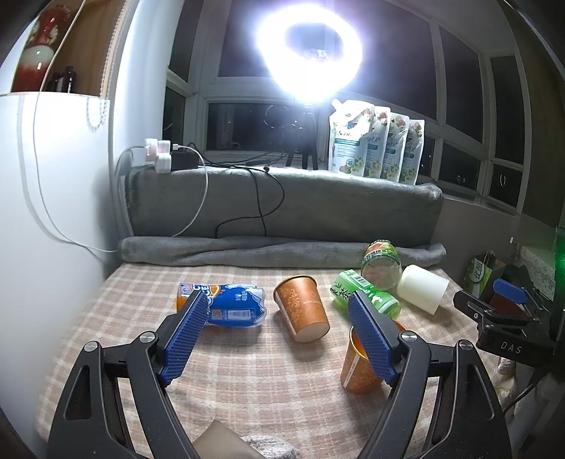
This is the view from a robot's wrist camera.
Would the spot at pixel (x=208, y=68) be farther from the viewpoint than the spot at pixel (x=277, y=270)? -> Yep.
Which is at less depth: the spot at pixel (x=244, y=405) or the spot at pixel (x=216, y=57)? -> The spot at pixel (x=244, y=405).
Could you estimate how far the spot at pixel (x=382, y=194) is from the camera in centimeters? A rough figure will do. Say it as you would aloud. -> Forty-seven centimetres.
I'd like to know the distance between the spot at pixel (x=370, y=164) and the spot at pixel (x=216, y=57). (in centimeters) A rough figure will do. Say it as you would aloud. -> One hundred three centimetres.
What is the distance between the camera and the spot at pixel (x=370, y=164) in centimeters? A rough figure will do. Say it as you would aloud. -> Fifty-seven centimetres.
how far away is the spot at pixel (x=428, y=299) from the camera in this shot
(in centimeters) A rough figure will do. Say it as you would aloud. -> Thirty-one centimetres.
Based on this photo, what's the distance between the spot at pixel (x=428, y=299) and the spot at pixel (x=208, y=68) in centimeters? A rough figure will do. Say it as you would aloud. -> One hundred thirty-five centimetres.
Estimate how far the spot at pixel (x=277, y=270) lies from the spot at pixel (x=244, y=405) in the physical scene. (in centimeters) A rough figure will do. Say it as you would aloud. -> Thirty centimetres.
